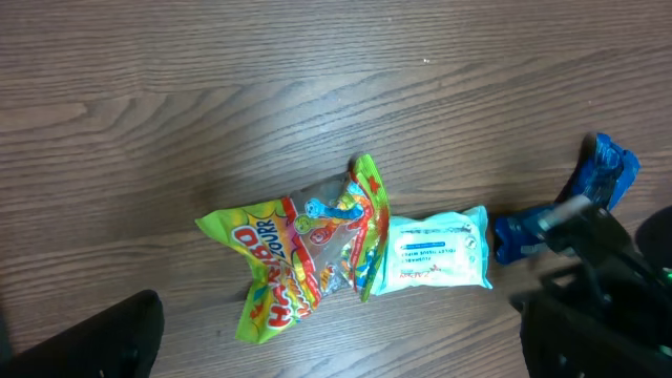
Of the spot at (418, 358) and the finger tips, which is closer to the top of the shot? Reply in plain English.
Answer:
The finger tips are closer to the top edge than the spot at (418, 358).
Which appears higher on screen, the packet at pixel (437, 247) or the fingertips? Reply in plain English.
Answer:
In the image, the packet at pixel (437, 247) appears higher than the fingertips.
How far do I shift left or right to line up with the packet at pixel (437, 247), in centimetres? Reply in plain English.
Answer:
The lateral move that lines the hand up with the packet at pixel (437, 247) is 9.8 centimetres right.
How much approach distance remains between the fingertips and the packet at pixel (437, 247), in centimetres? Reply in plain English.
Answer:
Along the tool axis, the packet at pixel (437, 247) sits beyond the tool tip by 20.4 centimetres.
